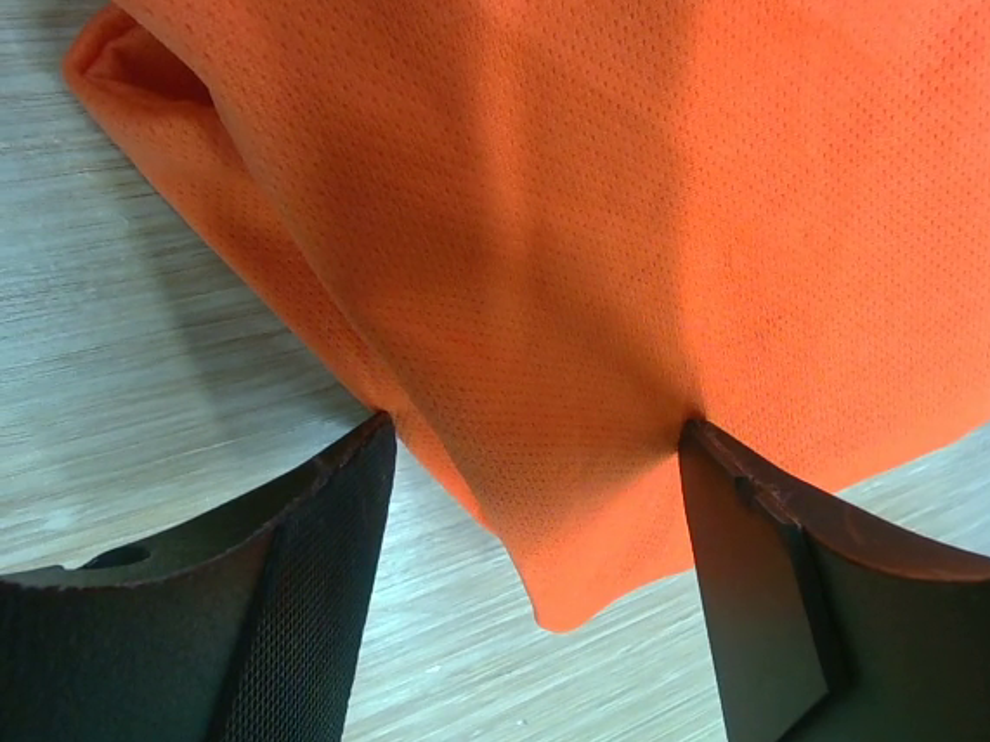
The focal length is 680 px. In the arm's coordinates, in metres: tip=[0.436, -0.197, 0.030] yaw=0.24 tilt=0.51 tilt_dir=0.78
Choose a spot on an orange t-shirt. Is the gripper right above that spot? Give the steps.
Orange t-shirt: pixel (579, 191)
Spot straight below the gripper: (541, 430)
Error right in the image ~ 0.012 m
Error up in the image ~ 0.052 m
Image right, in the arm's axes = (cos(yaw), sin(yaw)) = (cos(0.24), sin(0.24)) = (0.971, 0.238)
Image up, in the arm's axes = (-sin(yaw), cos(yaw)) = (-0.238, 0.971)
Move = error right * image right + error up * image up = 0.012 * (0.971, 0.238) + 0.052 * (-0.238, 0.971) = (-0.001, 0.053) m
New position = tip + move = (0.436, -0.197) + (-0.001, 0.053) = (0.435, -0.144) m
Distance to move = sqrt((-0.001)**2 + 0.053**2) = 0.053 m
Lined up (within 0.02 m)? 0.053 >= 0.02, so no
